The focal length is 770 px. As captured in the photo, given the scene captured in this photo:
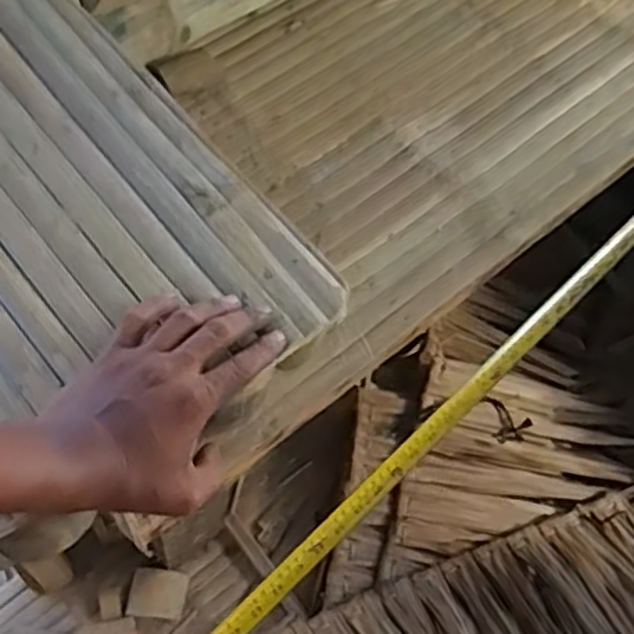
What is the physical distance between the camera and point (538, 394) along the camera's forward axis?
1.265 meters

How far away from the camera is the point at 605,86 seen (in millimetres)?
1079

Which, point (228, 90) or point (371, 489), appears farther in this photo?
point (228, 90)

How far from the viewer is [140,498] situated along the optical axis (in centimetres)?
41.9

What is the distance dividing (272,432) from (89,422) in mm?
364

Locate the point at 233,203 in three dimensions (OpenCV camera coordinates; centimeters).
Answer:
(-5.9, -7.6, 55.6)

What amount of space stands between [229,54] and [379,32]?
20.0 centimetres

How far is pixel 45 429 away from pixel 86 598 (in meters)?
0.783

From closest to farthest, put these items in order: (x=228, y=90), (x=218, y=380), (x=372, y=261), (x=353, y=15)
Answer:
(x=218, y=380) < (x=372, y=261) < (x=228, y=90) < (x=353, y=15)

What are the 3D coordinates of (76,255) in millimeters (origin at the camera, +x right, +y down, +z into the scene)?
(-162, -39, 525)

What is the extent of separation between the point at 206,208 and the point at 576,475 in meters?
0.899

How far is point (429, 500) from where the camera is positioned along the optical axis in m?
1.163

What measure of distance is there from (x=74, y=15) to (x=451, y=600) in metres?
0.865

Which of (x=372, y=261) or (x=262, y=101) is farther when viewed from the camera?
(x=262, y=101)

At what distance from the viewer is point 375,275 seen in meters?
0.875

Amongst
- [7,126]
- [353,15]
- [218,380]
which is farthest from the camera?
[353,15]

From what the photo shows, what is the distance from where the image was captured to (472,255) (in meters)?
0.910

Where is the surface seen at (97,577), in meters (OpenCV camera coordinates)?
(-0.330, 0.390, 1.095)

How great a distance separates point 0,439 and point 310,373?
0.467 m

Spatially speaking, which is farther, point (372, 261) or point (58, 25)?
point (372, 261)

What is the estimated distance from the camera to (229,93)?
0.979 m

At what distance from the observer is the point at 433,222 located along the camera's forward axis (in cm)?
92.3

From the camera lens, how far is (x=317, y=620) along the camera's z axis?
1042 mm
